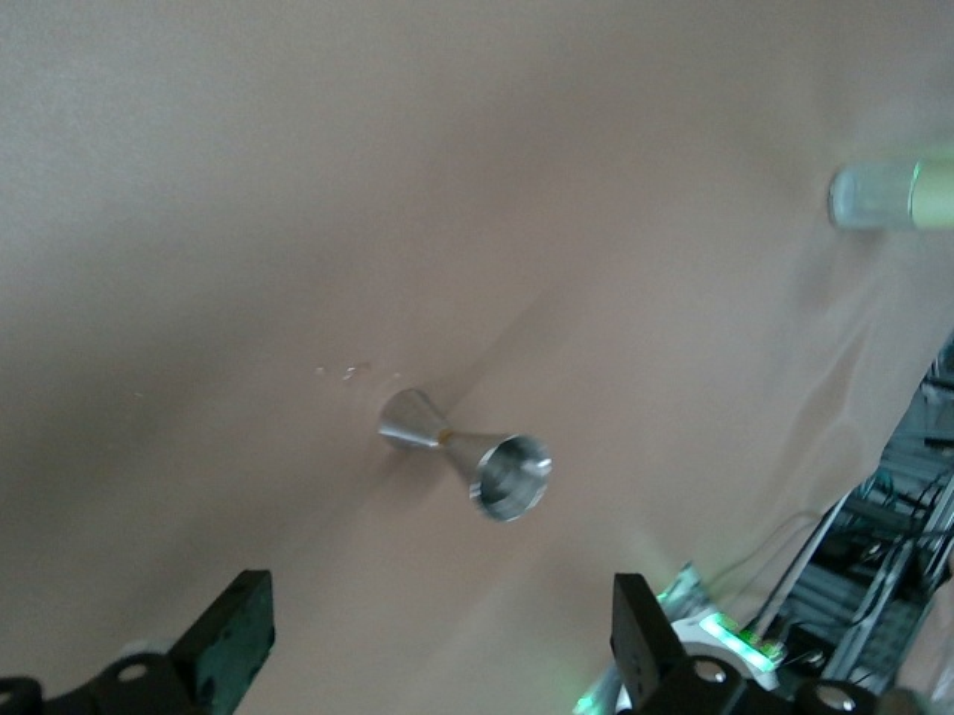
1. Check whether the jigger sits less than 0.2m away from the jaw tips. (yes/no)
yes
